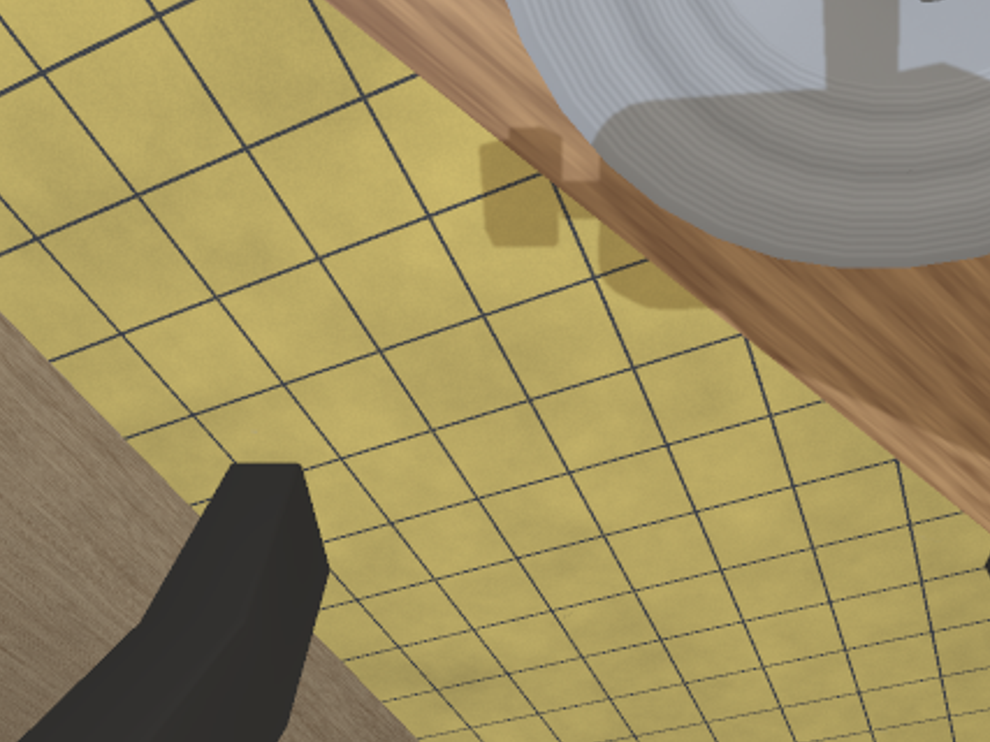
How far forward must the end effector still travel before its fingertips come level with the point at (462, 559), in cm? Approximately 14.5 centimetres.
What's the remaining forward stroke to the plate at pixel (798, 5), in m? 0.136 metres from the fingertips.
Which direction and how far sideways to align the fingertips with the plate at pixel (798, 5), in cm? Close to 4.4 centimetres right.
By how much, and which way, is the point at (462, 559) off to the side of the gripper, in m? About 0.048 metres left, I think.
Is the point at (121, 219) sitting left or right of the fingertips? It's left for the point at (121, 219).
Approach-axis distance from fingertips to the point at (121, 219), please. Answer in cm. 14.3 centimetres or so.
